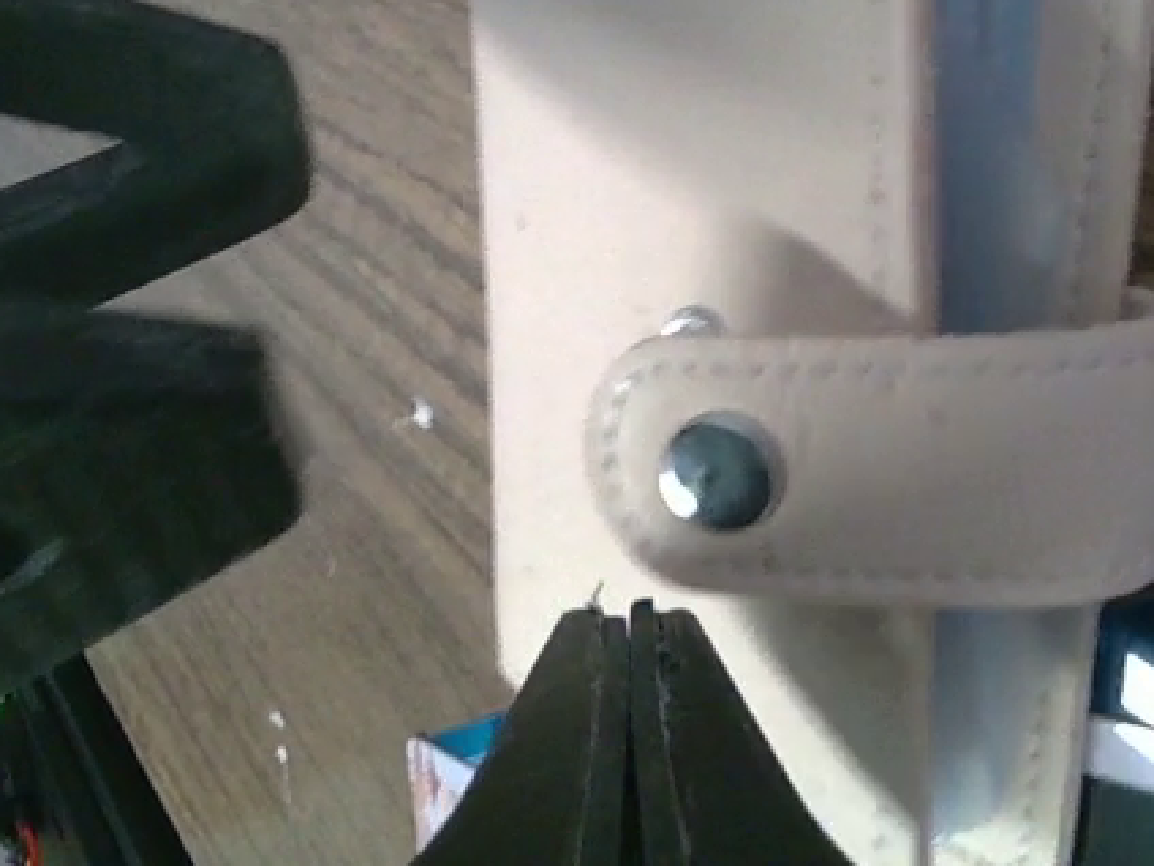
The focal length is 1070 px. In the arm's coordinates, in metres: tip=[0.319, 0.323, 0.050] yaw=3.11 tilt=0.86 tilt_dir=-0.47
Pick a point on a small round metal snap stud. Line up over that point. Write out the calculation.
Small round metal snap stud: at (719, 480)
Where the gripper would land: (714, 633)
Offset right in the picture ≈ 0.011 m
Offset up in the picture ≈ 0.020 m
Picture right, in the arm's axes = (cos(yaw), sin(yaw)) = (cos(3.11), sin(3.11)) = (-1.000, 0.032)
Picture up, in the arm's axes = (-sin(yaw), cos(yaw)) = (-0.032, -1.000)
Move = offset right × picture right + offset up × picture up = 0.011 × (-1.000, 0.032) + 0.020 × (-0.032, -1.000) = (-0.012, -0.020) m
Target = tip + move = (0.319, 0.323) + (-0.012, -0.020) = (0.307, 0.303) m
Length of the move = √((-0.012)² + (-0.020)²) = 0.023 m
Lined up already (within 0.02 m)? 0.023 ≥ 0.02, so no
